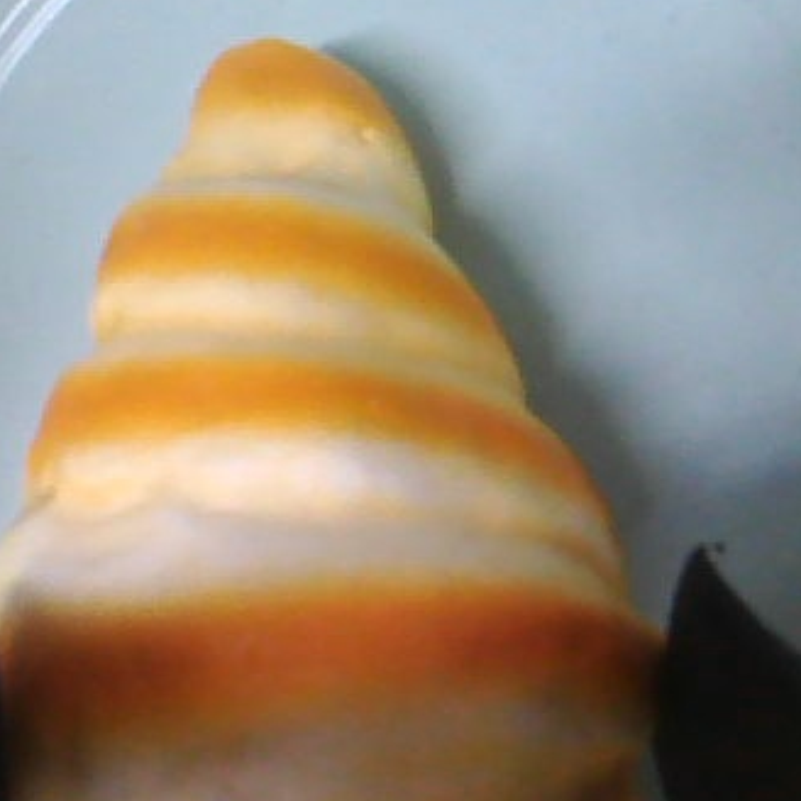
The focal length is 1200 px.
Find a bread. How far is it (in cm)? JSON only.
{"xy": [321, 621], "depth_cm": 10.9}
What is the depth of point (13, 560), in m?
0.124
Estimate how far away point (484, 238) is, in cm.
17.5
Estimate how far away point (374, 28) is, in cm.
18.6
